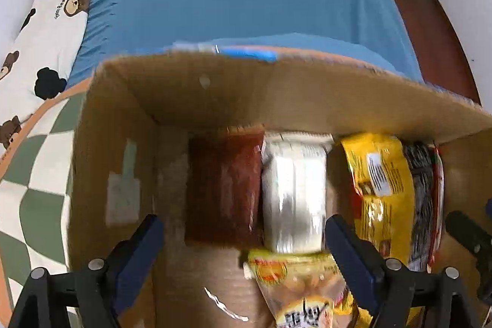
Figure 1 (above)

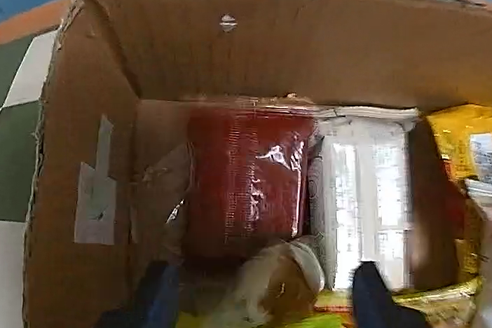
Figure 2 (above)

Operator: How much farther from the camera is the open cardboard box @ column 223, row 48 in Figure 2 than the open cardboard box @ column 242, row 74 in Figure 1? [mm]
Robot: 58 millimeters
